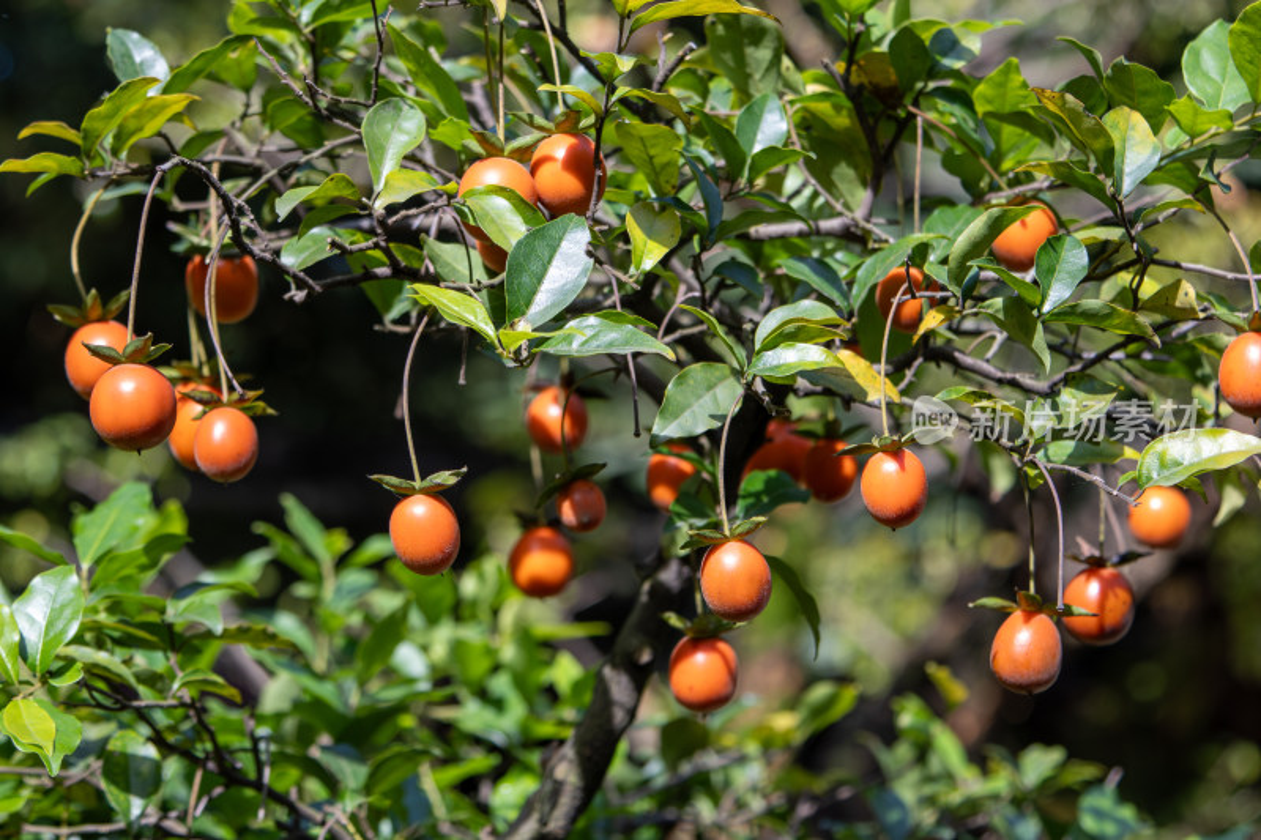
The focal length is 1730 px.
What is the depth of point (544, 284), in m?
0.546
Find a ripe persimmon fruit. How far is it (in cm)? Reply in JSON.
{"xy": [186, 423], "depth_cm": 62.8}
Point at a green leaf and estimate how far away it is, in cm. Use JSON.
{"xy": [602, 338], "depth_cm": 53.5}
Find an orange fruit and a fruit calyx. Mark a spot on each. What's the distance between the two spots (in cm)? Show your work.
Orange fruit: at (133, 407), depth ≈ 55.2 cm
Fruit calyx: at (421, 484), depth ≈ 57.0 cm
Offset in the image plane ≈ 9.3 cm
Depth offset = 57.0 - 55.2 = 1.8 cm
Straight-line distance = √(offset in the image plane² + depth offset²) = √(9.3² + 1.8²) = 9.5 cm
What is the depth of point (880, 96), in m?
0.658
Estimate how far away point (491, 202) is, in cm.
54.9
